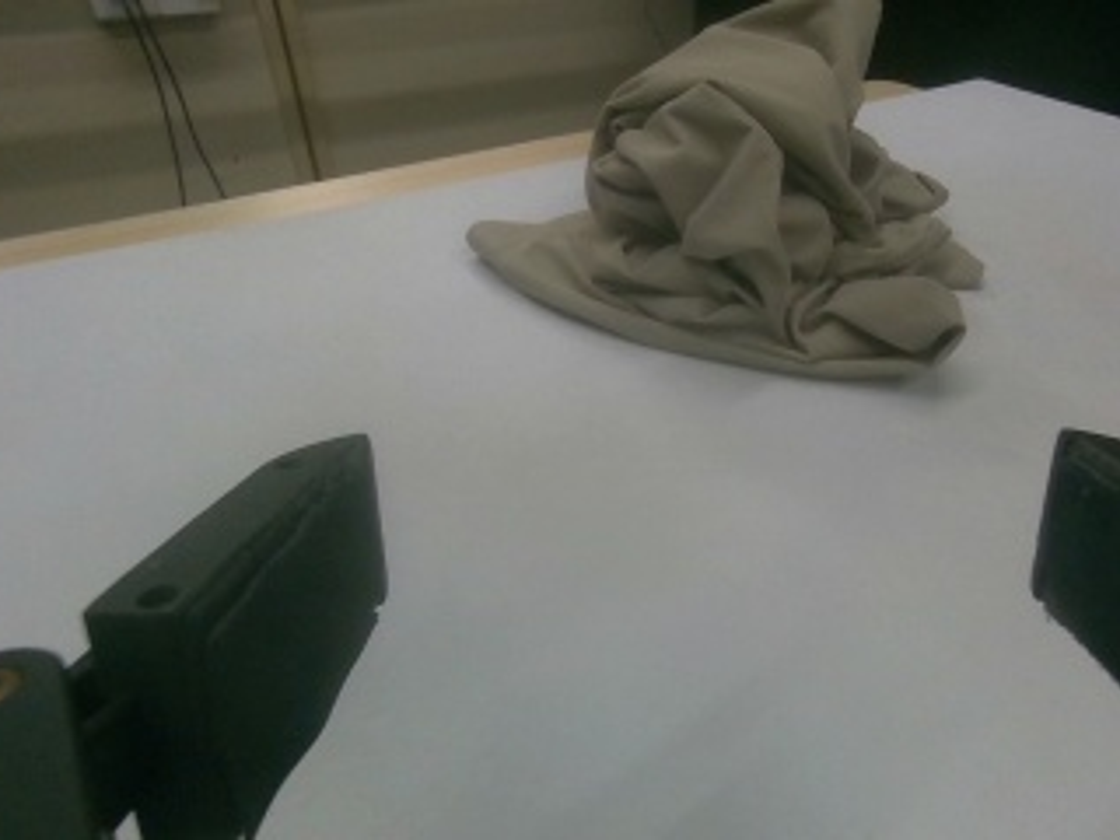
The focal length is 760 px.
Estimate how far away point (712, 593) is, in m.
0.210
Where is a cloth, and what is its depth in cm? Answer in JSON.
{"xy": [747, 201], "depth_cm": 27.0}
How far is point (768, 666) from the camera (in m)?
0.192
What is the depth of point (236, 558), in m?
0.067
